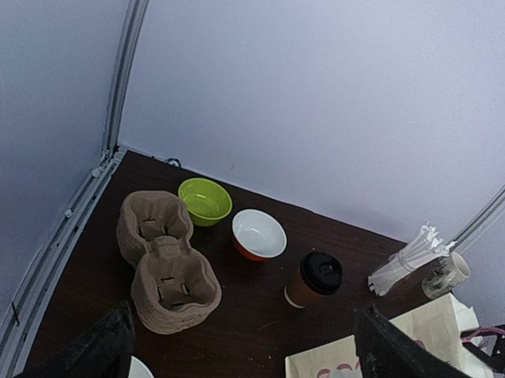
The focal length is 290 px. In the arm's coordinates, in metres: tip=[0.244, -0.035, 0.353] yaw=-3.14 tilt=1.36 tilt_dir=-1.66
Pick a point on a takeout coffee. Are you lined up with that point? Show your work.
Takeout coffee: pixel (313, 280)
Going straight down, the gripper lands: below the picture
Error right in the picture: about 0.228 m
Error up in the picture: about 0.218 m
Picture right, in the arm's axes = (cos(yaw), sin(yaw)) = (cos(-3.14), sin(-3.14)) = (-1.000, -0.002)
Picture up, in the arm's axes = (-sin(yaw), cos(yaw)) = (0.002, -1.000)
Move = error right * picture right + error up * picture up = 0.228 * (-1.000, -0.002) + 0.218 * (0.002, -1.000) = (-0.228, -0.218) m
Goal = tip + move = (0.244, -0.035) + (-0.228, -0.218) = (0.016, -0.253) m
Distance to move = sqrt((-0.228)^2 + (-0.218)^2) = 0.315 m
Lined up (within 0.02 m)? 0.315 >= 0.02, so no
